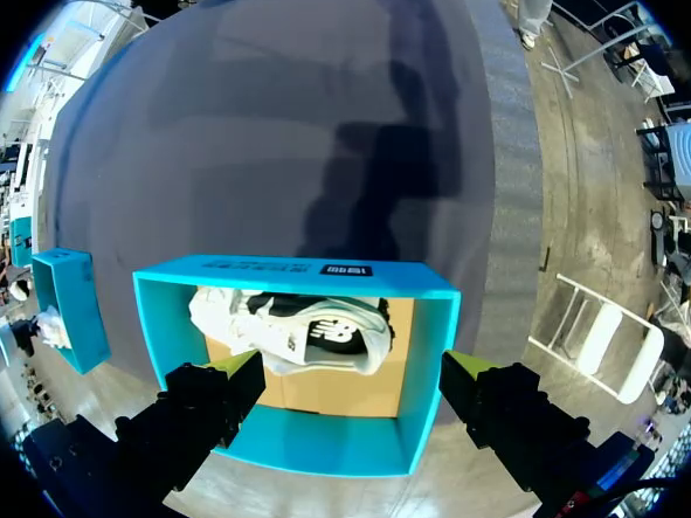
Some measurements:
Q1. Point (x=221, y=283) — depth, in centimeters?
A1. 21.7 cm.

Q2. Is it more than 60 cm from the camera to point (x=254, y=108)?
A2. Nope.

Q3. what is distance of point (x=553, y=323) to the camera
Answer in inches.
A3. 42.9 in.

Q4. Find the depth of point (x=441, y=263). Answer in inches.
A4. 13.4 in.

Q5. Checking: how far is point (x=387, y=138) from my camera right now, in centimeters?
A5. 31.7 cm.

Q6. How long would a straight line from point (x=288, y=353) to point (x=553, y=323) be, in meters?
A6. 1.612 m.

